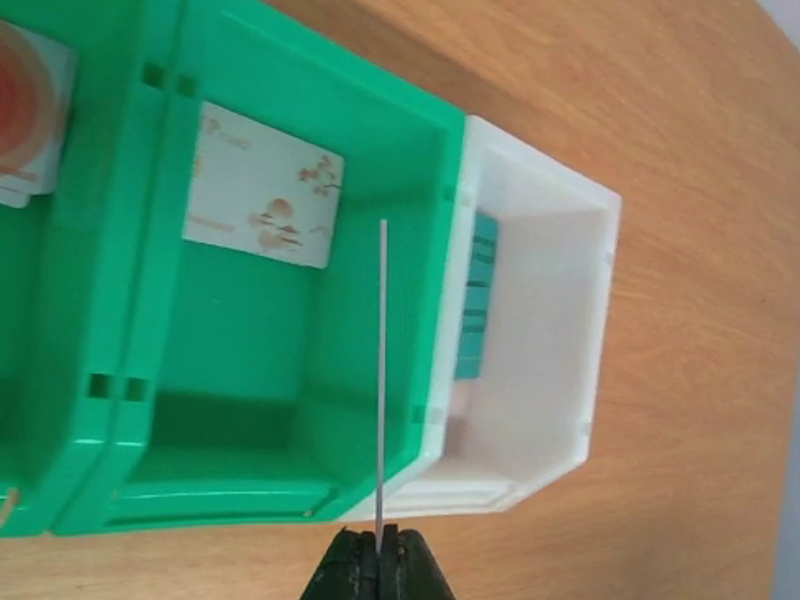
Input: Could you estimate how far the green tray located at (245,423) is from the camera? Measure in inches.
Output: 11.5 inches
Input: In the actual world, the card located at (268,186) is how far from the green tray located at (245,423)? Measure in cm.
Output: 10.7 centimetres
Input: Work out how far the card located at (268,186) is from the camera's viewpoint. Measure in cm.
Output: 28.0 centimetres
